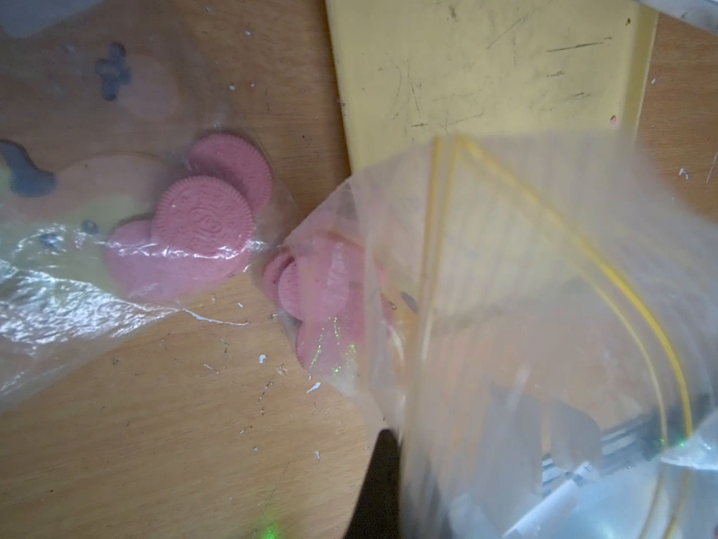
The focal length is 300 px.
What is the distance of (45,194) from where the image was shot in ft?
0.530

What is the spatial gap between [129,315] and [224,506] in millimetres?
171

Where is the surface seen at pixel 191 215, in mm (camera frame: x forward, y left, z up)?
(174, 89, 27)

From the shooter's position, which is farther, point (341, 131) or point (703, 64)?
point (703, 64)

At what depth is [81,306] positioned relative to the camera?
0.583 ft

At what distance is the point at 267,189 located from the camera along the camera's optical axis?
0.603 feet

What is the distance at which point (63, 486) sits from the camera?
219 millimetres

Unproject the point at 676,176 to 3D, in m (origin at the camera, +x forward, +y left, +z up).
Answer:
(0.256, -0.304, 0.084)

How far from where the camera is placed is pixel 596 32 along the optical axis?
0.633 feet

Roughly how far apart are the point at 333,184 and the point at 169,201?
87 mm

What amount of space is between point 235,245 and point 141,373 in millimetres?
102

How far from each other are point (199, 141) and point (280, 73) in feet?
0.179

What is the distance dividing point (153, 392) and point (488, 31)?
0.991 feet

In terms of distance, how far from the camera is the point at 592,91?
0.207 m

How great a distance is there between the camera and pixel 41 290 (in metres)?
0.169

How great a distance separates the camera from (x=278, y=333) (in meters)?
0.218

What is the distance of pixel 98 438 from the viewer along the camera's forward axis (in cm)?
21.4

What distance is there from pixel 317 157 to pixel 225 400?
170 mm

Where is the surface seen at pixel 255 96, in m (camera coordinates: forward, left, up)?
(0.168, 0.054, 0.086)

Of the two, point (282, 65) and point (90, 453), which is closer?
point (282, 65)

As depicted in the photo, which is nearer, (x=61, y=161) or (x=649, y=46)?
(x=61, y=161)
